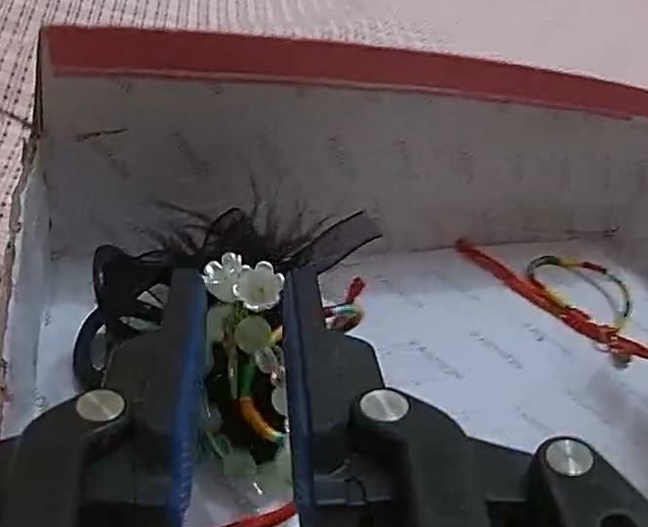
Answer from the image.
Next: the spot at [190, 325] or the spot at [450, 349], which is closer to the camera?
That's the spot at [190, 325].

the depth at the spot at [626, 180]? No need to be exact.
Somewhere near 10 inches.

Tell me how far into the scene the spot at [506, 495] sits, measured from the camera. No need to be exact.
I'd say 3 inches.

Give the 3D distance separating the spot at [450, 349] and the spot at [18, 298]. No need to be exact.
Approximately 6 inches.

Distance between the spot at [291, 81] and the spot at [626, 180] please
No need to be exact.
approx 7 inches

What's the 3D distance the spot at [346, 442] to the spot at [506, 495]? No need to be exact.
About 1 inch apart.

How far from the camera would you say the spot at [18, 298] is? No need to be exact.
About 5 inches.

